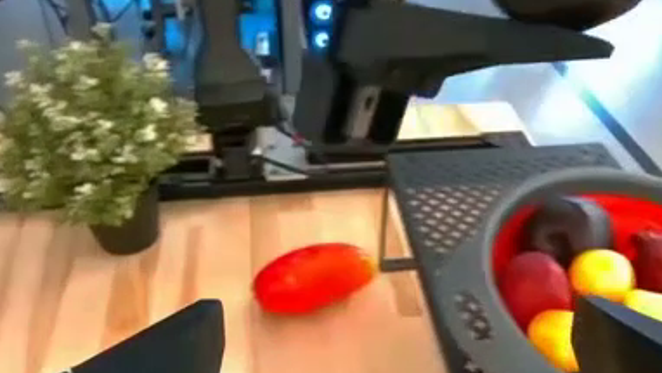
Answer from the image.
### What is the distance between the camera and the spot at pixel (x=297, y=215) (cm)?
The spot at pixel (x=297, y=215) sits about 65.8 cm away.

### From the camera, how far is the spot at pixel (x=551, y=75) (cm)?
Depth: 275.9 cm.

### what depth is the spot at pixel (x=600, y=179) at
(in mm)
Roughly 368 mm from the viewpoint.

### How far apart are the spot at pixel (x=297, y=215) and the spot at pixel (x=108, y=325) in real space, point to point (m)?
The distance is about 0.233 m.

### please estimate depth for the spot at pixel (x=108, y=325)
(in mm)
Looks like 534 mm.

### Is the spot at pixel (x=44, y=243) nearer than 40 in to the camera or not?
yes

